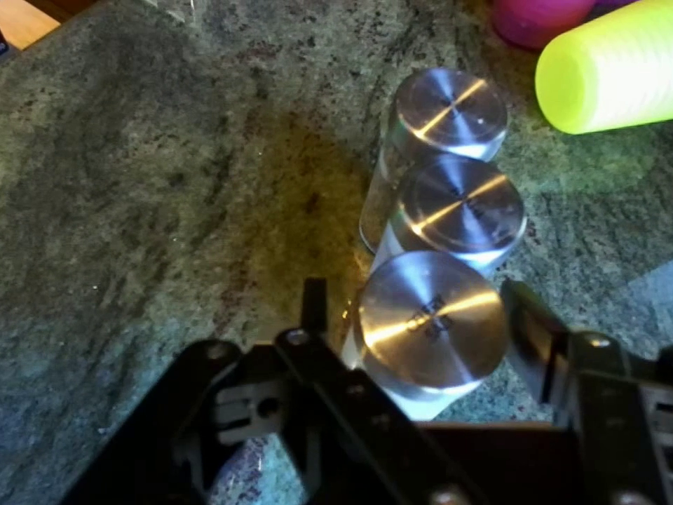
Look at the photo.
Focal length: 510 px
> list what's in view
Three clear containers with round metal lids, a yellow-green cup, a pink cup-like item and a black gripper over a mottled stone countertop.
> Between the yellow-green cup at (644, 66) and point (195, 435), which is at greater depth?
yellow-green cup at (644, 66)
> What's the depth to point (437, 138) in cm? Digits only.
18.9
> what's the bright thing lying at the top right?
yellow-green plastic cup
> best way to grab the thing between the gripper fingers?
squeeze gently around its sides, keep upright
